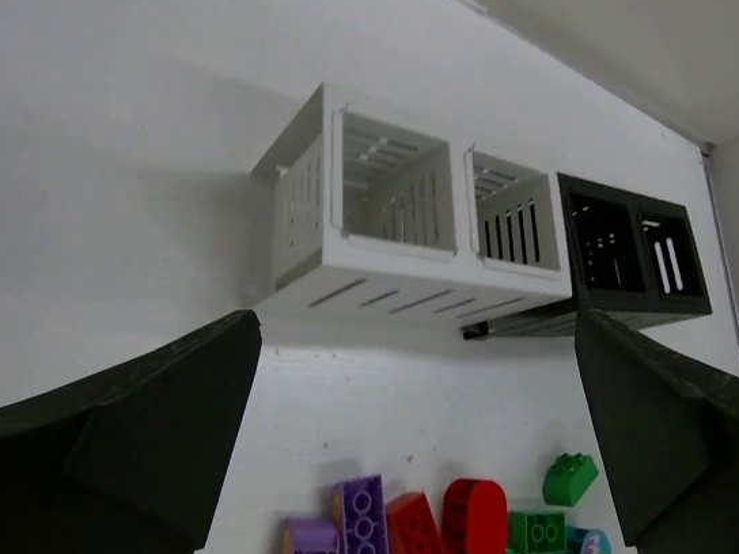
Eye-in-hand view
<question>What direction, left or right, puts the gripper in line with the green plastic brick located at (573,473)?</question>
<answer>right</answer>
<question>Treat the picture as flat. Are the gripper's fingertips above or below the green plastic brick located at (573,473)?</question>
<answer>above</answer>
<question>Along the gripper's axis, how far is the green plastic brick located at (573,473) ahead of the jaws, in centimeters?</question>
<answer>6.6 centimeters</answer>
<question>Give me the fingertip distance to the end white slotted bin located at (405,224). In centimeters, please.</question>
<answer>22.6 centimeters</answer>
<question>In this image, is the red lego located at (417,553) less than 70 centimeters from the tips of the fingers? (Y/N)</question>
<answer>Y</answer>
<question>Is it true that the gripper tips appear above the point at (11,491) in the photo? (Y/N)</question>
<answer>Y</answer>
